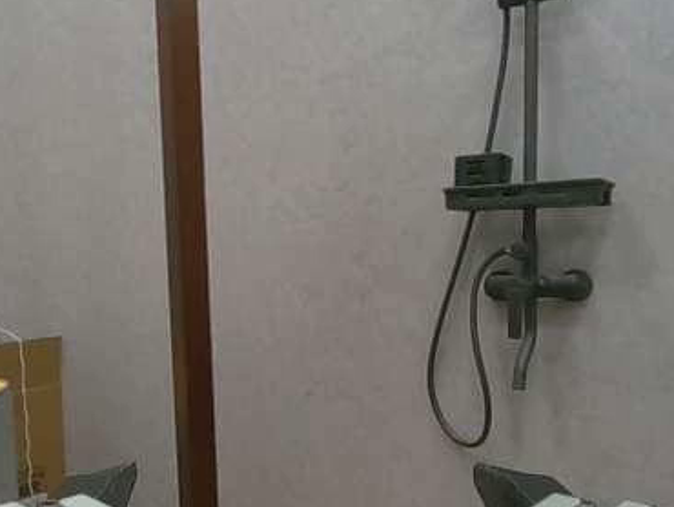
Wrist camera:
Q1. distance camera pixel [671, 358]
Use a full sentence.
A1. The camera depth at pixel [671, 358] is 127 cm.

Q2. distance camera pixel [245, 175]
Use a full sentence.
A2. The camera depth at pixel [245, 175] is 175 cm.

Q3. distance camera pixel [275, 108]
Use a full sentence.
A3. The camera depth at pixel [275, 108] is 170 cm.

